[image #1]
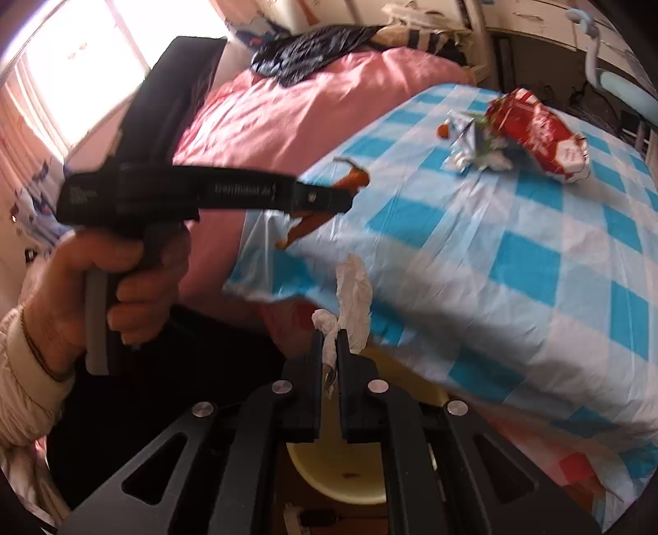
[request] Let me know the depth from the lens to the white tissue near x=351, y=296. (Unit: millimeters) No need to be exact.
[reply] 138
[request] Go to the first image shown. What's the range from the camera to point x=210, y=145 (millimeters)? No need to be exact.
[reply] 445
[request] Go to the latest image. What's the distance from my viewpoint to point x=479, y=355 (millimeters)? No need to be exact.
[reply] 144
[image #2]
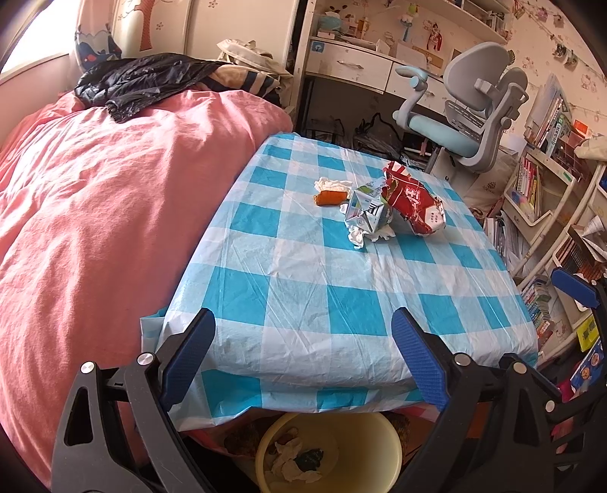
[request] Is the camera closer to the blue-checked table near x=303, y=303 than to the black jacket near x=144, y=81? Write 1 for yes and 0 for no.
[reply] 1
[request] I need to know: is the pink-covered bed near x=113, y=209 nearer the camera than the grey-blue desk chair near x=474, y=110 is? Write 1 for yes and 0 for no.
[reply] 1
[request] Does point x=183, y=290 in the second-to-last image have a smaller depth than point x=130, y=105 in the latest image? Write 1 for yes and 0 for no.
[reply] 1
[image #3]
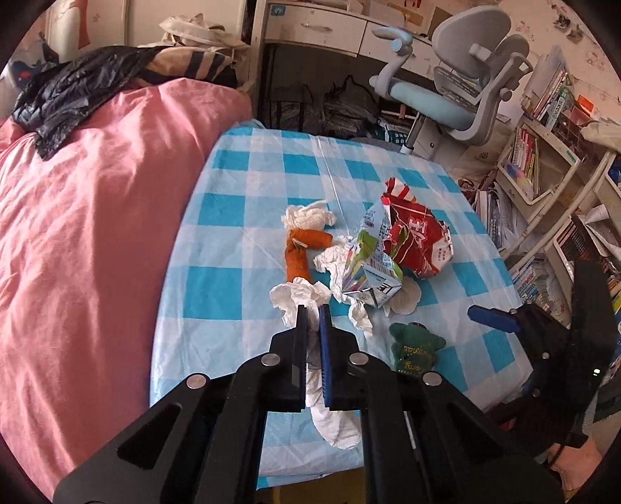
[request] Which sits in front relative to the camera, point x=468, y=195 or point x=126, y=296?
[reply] point x=126, y=296
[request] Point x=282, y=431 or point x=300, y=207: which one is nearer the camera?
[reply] point x=282, y=431
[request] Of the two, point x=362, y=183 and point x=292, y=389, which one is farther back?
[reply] point x=362, y=183
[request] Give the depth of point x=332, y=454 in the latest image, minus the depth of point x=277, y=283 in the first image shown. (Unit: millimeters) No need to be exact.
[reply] -157
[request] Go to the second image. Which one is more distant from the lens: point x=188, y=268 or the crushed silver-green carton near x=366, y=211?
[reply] crushed silver-green carton near x=366, y=211
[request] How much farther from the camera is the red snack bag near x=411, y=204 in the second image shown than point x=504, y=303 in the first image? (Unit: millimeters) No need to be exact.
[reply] 150
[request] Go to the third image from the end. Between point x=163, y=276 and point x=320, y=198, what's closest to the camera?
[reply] point x=163, y=276
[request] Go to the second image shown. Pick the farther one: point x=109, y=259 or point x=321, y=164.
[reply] point x=321, y=164
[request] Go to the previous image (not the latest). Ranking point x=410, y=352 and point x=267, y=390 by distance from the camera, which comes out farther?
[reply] point x=267, y=390
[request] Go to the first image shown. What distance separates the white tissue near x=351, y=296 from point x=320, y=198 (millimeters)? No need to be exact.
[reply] 63
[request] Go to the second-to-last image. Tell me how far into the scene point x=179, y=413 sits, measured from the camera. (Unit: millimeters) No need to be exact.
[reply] 153
